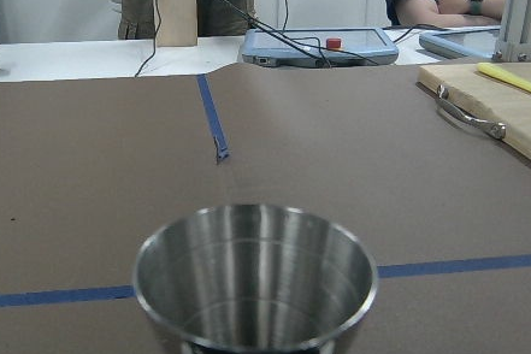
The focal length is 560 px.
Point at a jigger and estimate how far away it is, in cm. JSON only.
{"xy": [257, 294], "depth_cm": 14.6}
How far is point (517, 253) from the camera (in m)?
0.315
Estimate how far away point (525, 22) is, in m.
0.648
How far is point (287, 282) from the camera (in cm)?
14.1
